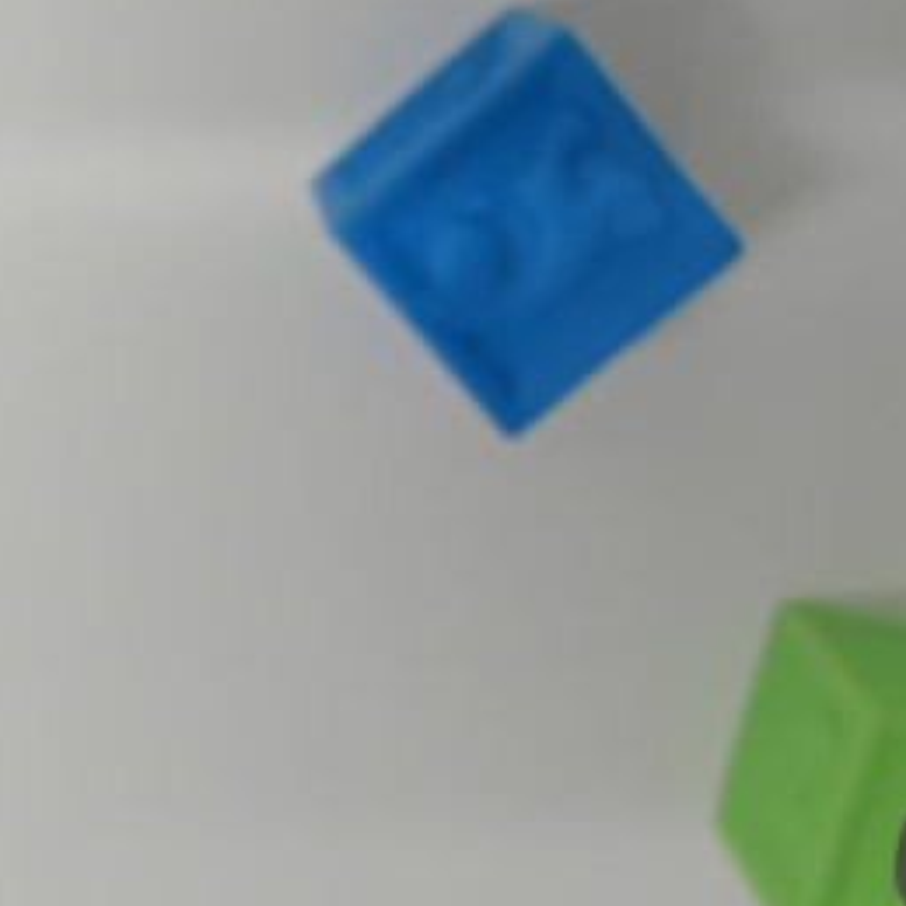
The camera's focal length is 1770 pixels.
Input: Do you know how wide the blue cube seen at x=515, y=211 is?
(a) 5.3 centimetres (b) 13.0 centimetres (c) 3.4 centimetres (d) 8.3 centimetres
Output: (a)
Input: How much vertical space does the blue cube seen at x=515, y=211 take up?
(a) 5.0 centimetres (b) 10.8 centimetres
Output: (a)
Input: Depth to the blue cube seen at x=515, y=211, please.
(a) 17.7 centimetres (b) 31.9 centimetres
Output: (b)
